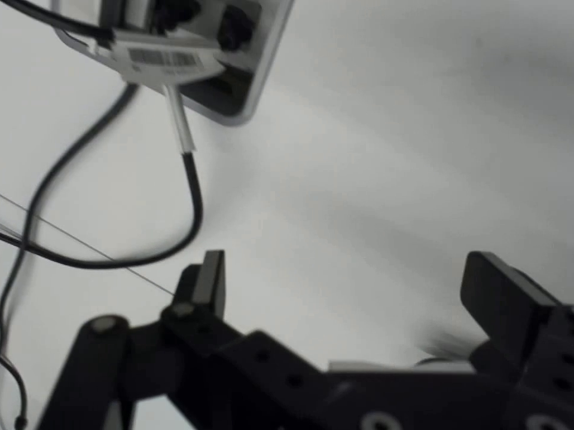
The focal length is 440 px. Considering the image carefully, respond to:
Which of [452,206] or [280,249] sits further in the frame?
[280,249]

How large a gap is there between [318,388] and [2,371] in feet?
2.10

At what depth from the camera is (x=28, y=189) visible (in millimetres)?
389

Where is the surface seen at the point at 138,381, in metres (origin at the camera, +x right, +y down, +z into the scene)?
(-0.037, 0.042, 0.108)

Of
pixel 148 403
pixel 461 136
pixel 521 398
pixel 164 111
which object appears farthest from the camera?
pixel 148 403

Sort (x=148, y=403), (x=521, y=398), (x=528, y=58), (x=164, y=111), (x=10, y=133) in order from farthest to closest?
(x=148, y=403) → (x=10, y=133) → (x=164, y=111) → (x=528, y=58) → (x=521, y=398)

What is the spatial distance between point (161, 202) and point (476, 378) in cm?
29.0

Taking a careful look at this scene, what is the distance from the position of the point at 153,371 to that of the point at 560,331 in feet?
0.33

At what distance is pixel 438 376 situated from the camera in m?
0.10

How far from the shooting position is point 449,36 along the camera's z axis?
0.24 meters

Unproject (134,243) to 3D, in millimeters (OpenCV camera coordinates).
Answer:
(-134, 25, 377)

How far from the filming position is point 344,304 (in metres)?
0.34

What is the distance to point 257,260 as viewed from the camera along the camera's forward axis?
342 mm

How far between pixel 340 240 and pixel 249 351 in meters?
0.22

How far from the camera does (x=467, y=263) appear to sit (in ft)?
0.54

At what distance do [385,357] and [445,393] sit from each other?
0.880ft

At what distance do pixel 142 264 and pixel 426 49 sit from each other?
26.9 centimetres

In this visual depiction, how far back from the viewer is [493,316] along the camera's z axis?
146 millimetres

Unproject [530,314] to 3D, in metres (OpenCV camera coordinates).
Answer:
(0.070, 0.029, 0.130)

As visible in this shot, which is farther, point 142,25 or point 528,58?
point 142,25

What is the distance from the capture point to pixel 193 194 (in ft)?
0.90

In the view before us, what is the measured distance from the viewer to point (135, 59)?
0.23m

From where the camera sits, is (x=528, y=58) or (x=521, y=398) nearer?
(x=521, y=398)
